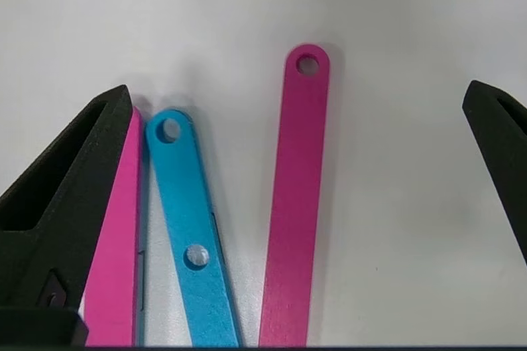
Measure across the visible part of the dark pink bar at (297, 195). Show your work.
Real span: about 1.8 cm
Edge pixels: (272, 193), (319, 197)
Span in pixels = sqrt((319 - 272)^2 + (197 - 193)^2) = 47 px
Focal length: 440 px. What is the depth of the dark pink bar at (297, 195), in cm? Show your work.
Depth = focal length * real span / span in pixels = 440 * 1.8 / 47 = 16.9 cm
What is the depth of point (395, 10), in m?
0.176
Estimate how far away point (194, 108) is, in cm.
18.0
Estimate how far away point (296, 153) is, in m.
0.168
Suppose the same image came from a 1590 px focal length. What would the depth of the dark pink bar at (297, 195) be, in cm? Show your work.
Depth = focal length * real span / span in pixels = 1590 * 1.8 / 47 = 60.9 cm
